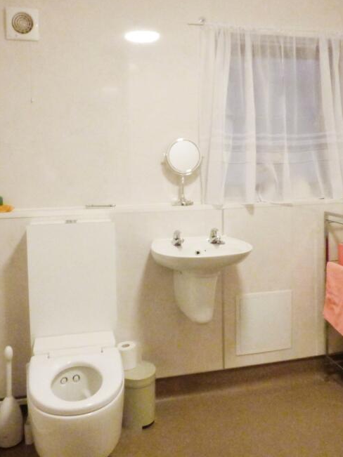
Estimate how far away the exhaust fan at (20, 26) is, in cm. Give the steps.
Endpoints: (4, 24), (39, 24)
Physical size ≈ 17.3 cm
Apparent size = 39 - 4 = 35 px
Focal length ≈ 420 px
Distance = focal length * physical size / apparent size = 420 * 17.3 / 35 = 207.6 cm
